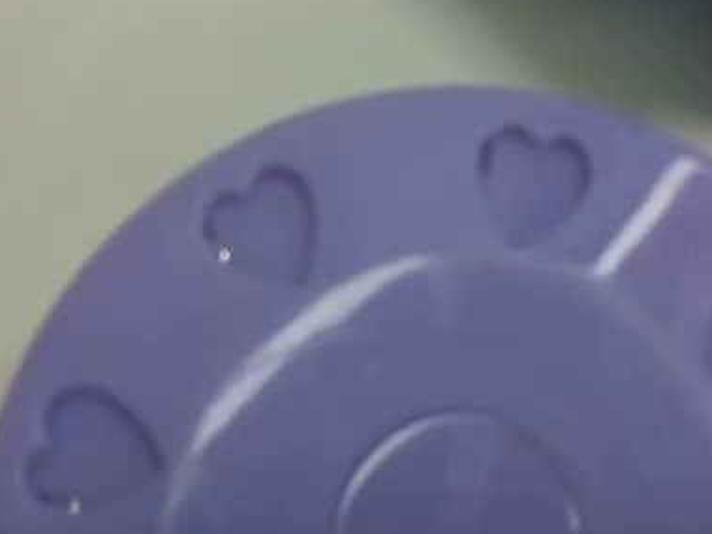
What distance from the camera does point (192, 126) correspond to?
0.153 meters

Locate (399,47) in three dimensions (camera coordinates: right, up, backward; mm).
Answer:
(6, 29, -152)

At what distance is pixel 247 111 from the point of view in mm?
153

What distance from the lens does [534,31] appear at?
0.490ft

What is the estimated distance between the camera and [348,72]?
0.498ft

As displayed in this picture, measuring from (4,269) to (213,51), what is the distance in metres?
0.040

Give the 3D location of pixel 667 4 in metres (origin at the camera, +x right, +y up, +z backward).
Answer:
(0.041, 0.034, -0.148)

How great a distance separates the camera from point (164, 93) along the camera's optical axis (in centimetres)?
15.6

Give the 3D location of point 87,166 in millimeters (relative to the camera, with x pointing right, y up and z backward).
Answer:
(-36, 13, -154)

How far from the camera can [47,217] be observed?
0.501 ft

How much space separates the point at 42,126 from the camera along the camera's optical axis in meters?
0.157

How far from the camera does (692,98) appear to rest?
0.469 ft

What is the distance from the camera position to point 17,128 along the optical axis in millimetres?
158
